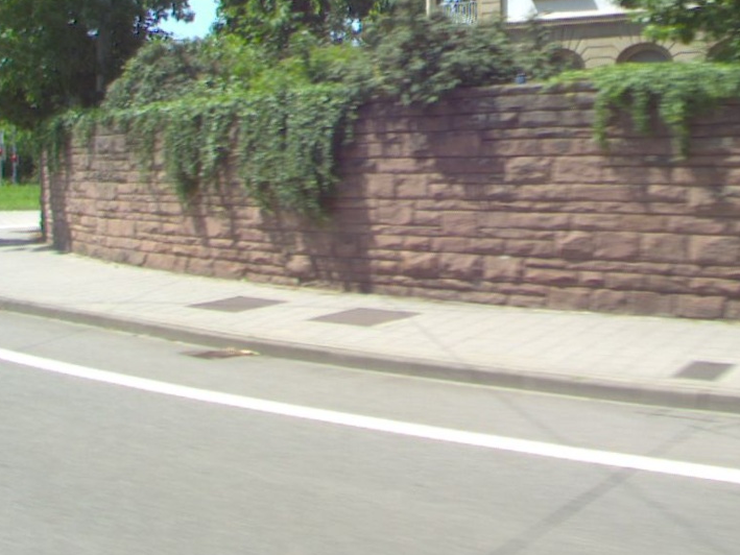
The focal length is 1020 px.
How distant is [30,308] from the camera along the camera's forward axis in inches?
514

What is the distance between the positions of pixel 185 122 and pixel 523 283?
622 cm

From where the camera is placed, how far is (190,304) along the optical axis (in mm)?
12453

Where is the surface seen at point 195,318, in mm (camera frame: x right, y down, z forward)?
(-1879, 419, 11406)

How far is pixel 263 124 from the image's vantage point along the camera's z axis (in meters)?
13.6

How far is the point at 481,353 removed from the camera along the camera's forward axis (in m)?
9.11

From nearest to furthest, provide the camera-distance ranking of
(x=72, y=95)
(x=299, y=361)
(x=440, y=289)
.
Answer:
1. (x=299, y=361)
2. (x=440, y=289)
3. (x=72, y=95)

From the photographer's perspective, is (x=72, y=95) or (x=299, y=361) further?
(x=72, y=95)

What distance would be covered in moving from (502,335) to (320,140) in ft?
13.4

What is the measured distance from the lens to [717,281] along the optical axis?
10.1 metres

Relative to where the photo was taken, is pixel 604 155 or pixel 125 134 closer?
pixel 604 155

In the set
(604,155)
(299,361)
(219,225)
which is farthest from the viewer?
(219,225)

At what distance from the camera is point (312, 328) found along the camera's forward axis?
10.6 m

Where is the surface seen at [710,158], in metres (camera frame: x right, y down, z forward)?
(3.42, -1.14, 10.00)

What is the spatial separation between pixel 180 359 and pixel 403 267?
3539 mm

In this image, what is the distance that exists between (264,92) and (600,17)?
21.9 metres

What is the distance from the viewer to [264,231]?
557 inches

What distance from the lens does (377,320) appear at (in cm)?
1082

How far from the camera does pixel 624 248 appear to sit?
10593 mm

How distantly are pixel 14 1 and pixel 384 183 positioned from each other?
13047 mm

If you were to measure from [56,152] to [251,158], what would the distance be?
7.57 metres

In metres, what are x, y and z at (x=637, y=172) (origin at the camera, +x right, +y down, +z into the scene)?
(2.78, -1.04, 10.44)

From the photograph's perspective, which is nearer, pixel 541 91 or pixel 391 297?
pixel 541 91
